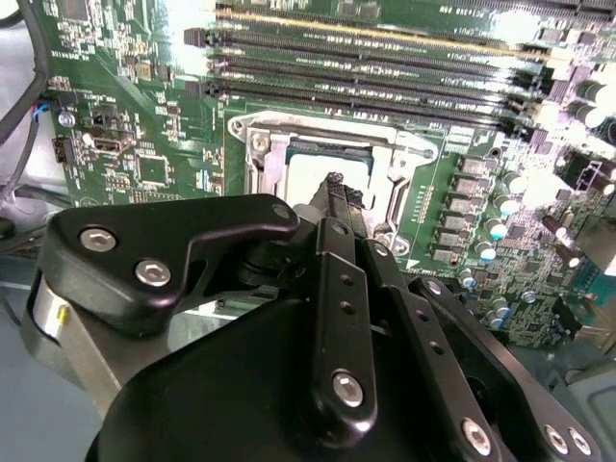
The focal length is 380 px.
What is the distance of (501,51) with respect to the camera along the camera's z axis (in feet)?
0.525

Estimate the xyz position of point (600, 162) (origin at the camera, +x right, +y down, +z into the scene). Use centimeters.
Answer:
(13.3, -3.0, 17.1)

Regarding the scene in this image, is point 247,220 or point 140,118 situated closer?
point 247,220

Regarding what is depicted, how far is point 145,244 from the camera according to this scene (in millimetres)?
77

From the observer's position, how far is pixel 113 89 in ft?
0.602

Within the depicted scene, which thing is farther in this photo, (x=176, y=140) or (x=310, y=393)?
(x=176, y=140)

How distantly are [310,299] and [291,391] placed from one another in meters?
0.025

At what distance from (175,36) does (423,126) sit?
0.392 ft

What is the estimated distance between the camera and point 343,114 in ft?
0.586

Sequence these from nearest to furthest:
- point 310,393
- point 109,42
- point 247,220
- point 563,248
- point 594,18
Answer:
point 310,393 < point 247,220 < point 594,18 < point 109,42 < point 563,248

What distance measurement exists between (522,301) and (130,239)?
228mm

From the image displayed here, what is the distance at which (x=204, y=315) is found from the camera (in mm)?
238

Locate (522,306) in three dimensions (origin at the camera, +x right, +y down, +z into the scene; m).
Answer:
(0.131, 0.047, 0.229)

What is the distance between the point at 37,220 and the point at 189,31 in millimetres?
175

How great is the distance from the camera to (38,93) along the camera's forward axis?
167mm

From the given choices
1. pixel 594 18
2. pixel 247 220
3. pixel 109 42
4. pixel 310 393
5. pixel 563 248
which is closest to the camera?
pixel 310 393

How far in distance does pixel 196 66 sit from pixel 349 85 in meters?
0.067

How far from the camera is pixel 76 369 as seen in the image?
71 mm

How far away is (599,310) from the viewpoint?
0.210 meters

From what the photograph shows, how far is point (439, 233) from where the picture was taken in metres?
0.204

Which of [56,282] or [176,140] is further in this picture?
[176,140]

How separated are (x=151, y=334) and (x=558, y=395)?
0.215 meters

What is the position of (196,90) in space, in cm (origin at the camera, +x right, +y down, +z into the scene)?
(-4.7, -5.9, 16.2)
